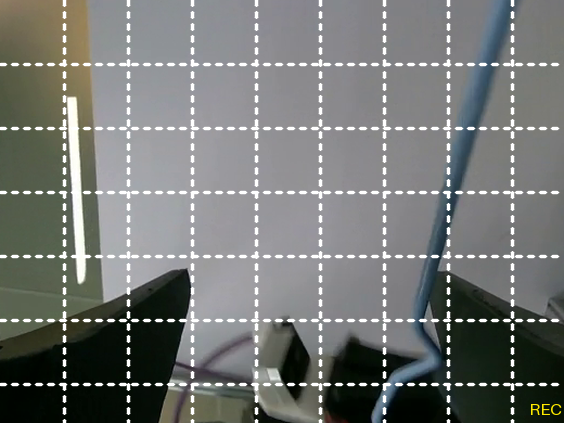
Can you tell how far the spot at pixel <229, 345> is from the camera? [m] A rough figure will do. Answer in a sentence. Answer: It's roughly 0.95 m from the lens.
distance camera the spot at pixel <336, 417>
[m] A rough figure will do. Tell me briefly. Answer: 0.32 m.
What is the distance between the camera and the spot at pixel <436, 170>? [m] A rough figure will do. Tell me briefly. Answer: 0.76 m from the camera.
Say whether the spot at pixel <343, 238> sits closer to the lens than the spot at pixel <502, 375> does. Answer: no
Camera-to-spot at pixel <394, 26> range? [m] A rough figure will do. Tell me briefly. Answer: Maybe 0.68 m.
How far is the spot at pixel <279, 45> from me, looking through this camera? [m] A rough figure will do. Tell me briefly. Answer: 0.71 m from the camera.
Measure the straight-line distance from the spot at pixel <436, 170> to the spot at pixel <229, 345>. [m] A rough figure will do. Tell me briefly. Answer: Roughly 0.58 m in a straight line.
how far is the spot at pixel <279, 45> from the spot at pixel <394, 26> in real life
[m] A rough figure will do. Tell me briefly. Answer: ~0.19 m
